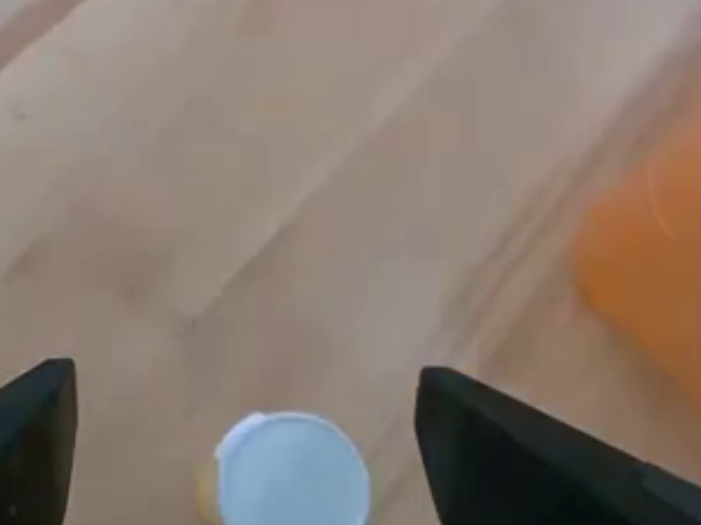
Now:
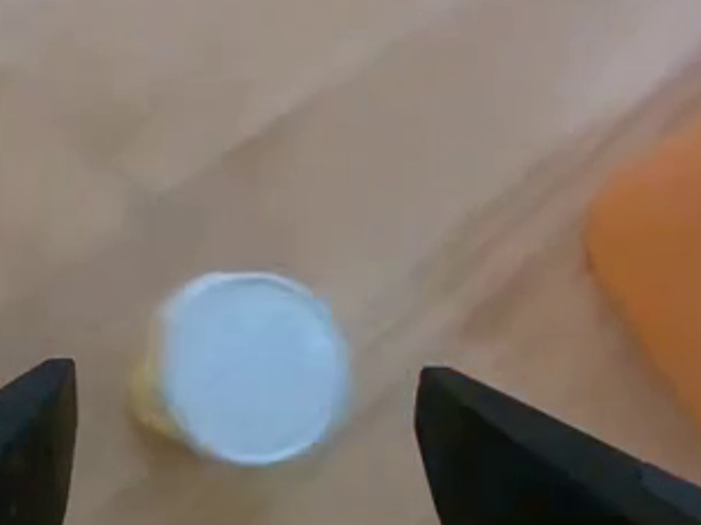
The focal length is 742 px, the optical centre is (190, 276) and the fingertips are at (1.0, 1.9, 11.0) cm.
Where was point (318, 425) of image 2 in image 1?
out of view
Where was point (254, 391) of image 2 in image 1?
[294, 510]
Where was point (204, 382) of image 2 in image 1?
[253, 509]
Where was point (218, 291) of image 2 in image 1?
[256, 431]
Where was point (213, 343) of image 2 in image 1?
[257, 475]
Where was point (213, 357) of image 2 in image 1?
[258, 486]
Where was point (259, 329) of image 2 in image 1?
[290, 457]
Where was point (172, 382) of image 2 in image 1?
[228, 514]
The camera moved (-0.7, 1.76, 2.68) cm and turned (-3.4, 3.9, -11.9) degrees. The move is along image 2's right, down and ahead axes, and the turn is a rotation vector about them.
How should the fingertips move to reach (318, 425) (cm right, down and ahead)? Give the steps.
Match in image 1: out of view, so can't triangulate
Depth by eye ≈ 10.1 cm
Right of the camera = (x - centre x) * depth / focal length = (318 - 190) * 10.1 / 742 = 1.7 cm
Down from the camera = (y - centre y) * depth / focal length = (425 - 276) * 10.1 / 742 = 2.0 cm
Offset = (right, down, depth) - fingertips = (1.7, 2.0, 10.1) - (1.0, 1.9, 11.0) = (0.7, 0.1, -0.9) cm
Between the fingers? yes
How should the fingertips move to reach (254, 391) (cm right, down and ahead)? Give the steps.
Match in image 1: (294, 510)
Lens distortion: small
With the camera's turn undone = (294, 510) rotated by (3.4, -3.9, 11.9) degrees = (197, 472)
Parallax in y = 472 - 391 = 81 px
Pixels from centre = 472 - 276 = 196 px
Depth = (focal length * move down - pixels from centre * move ahead) / parallax = (742 * 1.76 - 196 * 2.68) / 81 = (1305.92 - 525.28) / 81 = 780.64 / 81 = 9.6 cm
Right of the camera = (x - centre x) * depth / focal length = (254 - 190) * 9.6 / 742 = 0.8 cm
Down from the camera = (y - centre y) * depth / focal length = (391 - 276) * 9.6 / 742 = 1.5 cm
Offset = (right, down, depth) - fingertips = (0.8, 1.5, 9.6) - (1.0, 1.9, 11.0) = (-0.2, -0.4, -1.4) cm
Between the fingers? yes
